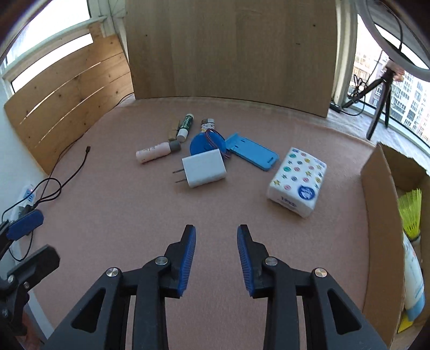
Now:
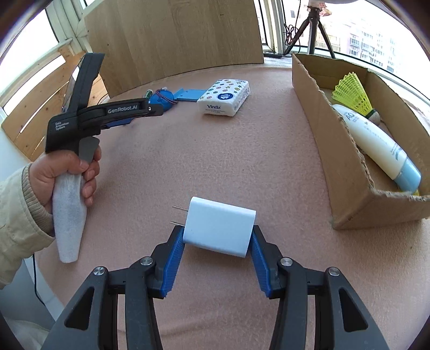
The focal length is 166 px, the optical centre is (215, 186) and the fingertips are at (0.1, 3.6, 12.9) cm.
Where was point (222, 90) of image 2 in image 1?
[302, 179]
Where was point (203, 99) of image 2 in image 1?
[280, 186]
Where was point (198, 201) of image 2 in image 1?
out of view
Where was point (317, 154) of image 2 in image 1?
[365, 284]
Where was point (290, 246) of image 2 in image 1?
out of view
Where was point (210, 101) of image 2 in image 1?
[289, 195]
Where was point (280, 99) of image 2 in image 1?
[349, 193]
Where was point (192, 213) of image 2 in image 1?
out of view
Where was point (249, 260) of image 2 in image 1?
out of view
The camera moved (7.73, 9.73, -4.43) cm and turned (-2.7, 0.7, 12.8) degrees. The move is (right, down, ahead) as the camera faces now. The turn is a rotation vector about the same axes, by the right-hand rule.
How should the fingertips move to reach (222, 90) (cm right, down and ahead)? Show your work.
Same point in image 1: (302, 179)
Lens distortion: too large to triangulate
Depth ~ 20.6 cm
Right of the camera ~ 0.9 cm
Down from the camera ~ -13.4 cm
Offset = (right, down, depth) - fingertips = (0.9, -13.4, 20.6) - (0.1, 3.6, 12.9) = (0.8, -17.0, 7.7) cm
Would the fingertips close on that exact spot? no
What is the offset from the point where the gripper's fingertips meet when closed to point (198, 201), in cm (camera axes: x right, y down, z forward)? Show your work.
Same point in image 1: out of view, so can't triangulate
Depth ~ 11.4 cm
Right of the camera = (x - centre x) * depth / focal length = (198 - 215) * 11.4 / 166 = -1.2 cm
Down from the camera = (y - centre y) * depth / focal length = (201 - 186) * 11.4 / 166 = 1.0 cm
Offset = (right, down, depth) - fingertips = (-1.2, 1.0, 11.4) - (0.1, 3.6, 12.9) = (-1.3, -2.6, -1.5) cm
Would the fingertips close on that exact spot? no
